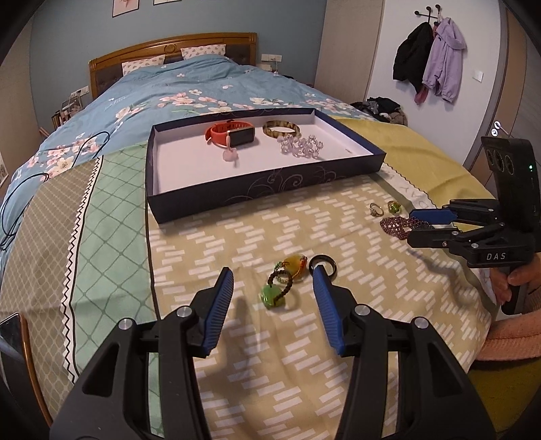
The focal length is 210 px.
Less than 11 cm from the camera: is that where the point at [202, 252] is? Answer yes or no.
No
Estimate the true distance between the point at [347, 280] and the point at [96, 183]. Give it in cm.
31.6
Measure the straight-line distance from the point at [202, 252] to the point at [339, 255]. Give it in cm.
11.2
